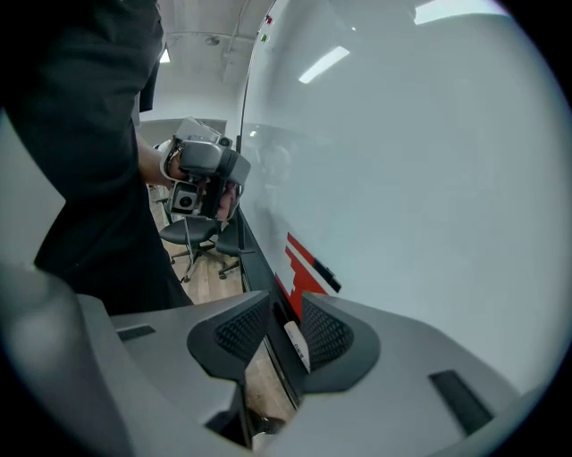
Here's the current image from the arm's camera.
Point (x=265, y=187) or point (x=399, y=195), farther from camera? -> point (x=265, y=187)
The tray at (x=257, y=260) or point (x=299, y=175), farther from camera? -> tray at (x=257, y=260)
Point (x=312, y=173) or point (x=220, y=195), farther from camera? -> point (x=220, y=195)
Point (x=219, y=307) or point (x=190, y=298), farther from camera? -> point (x=190, y=298)
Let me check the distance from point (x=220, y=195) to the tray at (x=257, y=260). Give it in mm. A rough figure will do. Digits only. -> 183
